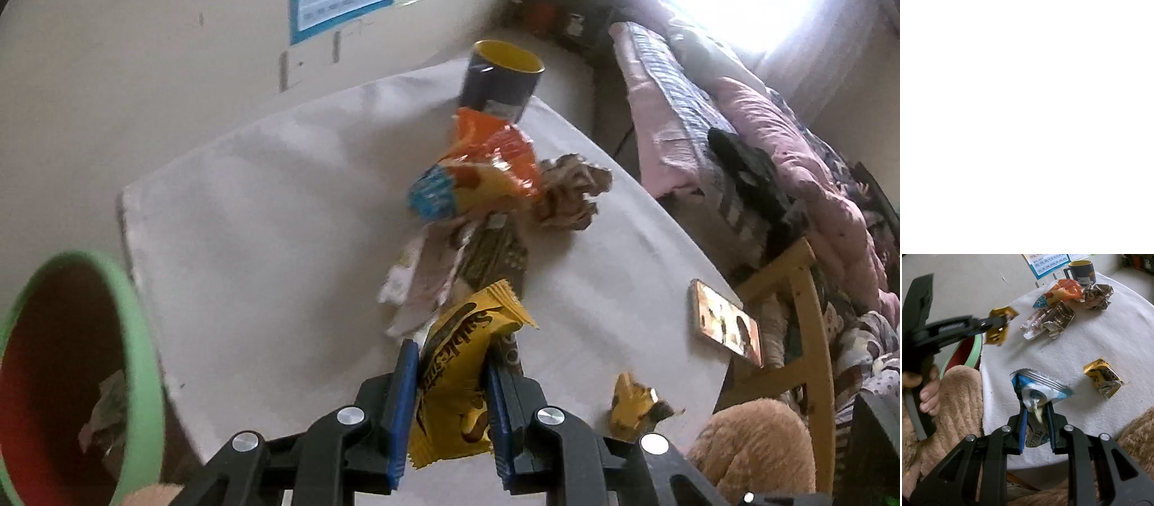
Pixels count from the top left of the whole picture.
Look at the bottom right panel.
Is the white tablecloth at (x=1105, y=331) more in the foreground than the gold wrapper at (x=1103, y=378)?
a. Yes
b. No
b.
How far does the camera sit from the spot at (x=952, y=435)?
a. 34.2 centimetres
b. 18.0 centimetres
b.
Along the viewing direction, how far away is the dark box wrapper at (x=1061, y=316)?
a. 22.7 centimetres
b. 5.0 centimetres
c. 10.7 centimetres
a.
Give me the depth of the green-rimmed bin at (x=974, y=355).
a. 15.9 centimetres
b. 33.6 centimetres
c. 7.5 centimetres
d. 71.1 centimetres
b.
